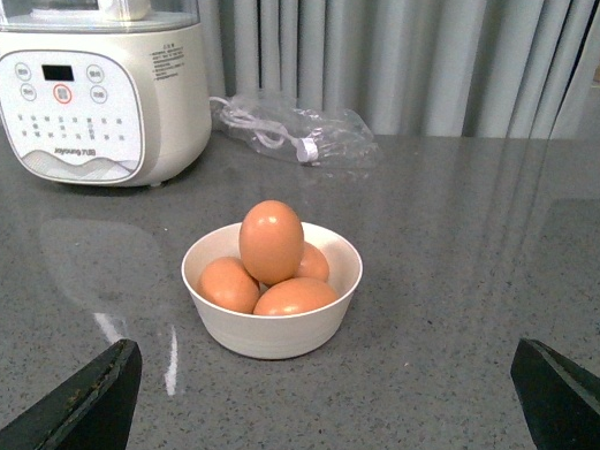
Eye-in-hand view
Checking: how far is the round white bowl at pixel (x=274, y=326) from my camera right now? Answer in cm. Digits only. 25.5
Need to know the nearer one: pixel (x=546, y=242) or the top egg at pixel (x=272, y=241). top egg at pixel (x=272, y=241)
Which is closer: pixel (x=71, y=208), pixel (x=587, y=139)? pixel (x=71, y=208)
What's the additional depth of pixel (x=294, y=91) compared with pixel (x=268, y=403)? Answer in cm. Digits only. 44.8
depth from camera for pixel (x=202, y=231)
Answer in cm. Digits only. 43.1
